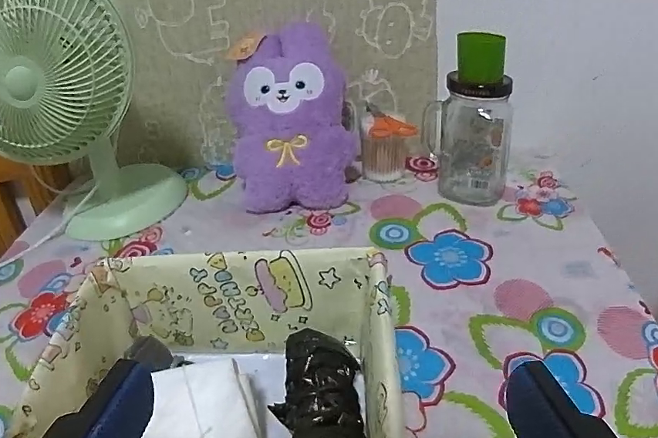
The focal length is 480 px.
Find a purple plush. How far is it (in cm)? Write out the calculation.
Location: (295, 150)
Edges: (234, 125), (341, 111)
Size in the image = sqrt((341 - 234)^2 + (125 - 111)^2) = 108 px
Actual size ≈ 12.1 cm
Depth = focal length * actual size / size in the image = 480 * 12.1 / 108 = 53.8 cm
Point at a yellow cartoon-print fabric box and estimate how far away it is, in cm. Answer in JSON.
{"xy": [236, 304], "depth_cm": 31.5}
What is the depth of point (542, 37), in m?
0.537
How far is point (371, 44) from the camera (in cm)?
56.0
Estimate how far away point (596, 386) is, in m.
0.297
